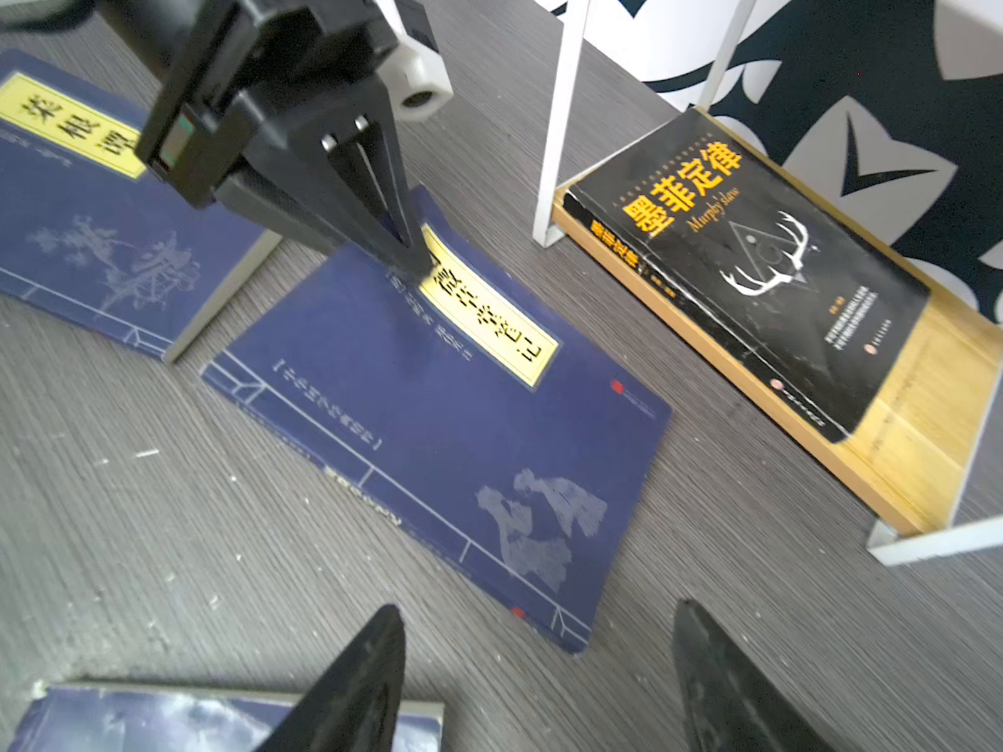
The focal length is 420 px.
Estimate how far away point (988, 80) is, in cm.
31.3
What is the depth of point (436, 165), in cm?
33.6
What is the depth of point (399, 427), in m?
0.180
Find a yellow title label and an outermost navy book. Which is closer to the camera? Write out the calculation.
Yellow title label: at (93, 129), depth ≈ 25.5 cm
Outermost navy book: at (439, 390), depth ≈ 19.5 cm
Compare the depths: 19.5 < 25.5
Closer to the camera: outermost navy book
